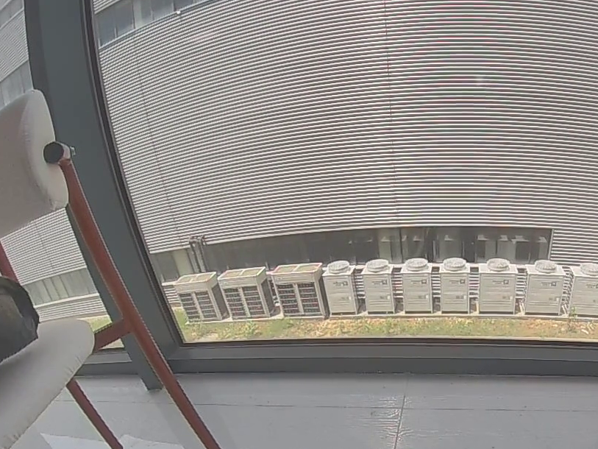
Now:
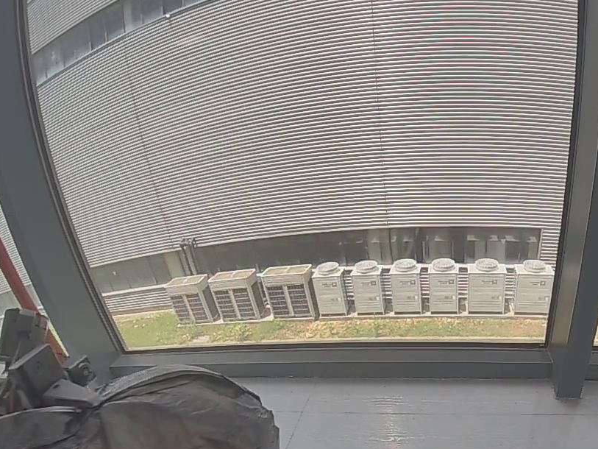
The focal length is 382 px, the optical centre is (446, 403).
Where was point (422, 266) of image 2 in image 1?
[433, 265]
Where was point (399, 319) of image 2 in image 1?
[409, 318]
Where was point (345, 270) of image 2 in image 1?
[356, 269]
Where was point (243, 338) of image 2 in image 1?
[253, 336]
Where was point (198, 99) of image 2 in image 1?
[208, 96]
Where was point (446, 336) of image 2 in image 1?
[457, 334]
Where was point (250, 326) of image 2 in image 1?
[259, 324]
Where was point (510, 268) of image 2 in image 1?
[521, 268]
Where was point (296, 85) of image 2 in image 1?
[308, 83]
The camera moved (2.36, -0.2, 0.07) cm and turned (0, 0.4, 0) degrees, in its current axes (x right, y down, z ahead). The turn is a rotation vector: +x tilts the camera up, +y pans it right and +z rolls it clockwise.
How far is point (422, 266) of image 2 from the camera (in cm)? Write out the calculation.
Match in image 1: (433, 265)
Lens distortion: small
Corrected for the turn = (433, 265) rotated by (0, -0.4, 0) degrees = (430, 265)
Parallax in x = 430 - 422 = 8 px, too small to triangulate
Depth by eye ~ 97.3 cm
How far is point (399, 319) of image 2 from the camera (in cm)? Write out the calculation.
Match in image 1: (409, 318)
Lens distortion: small
Corrected for the turn = (409, 318) rotated by (0, -0.4, 0) degrees = (406, 318)
Parallax in x = 406 - 399 = 7 px, too small to triangulate
Depth by eye ~ 105.1 cm
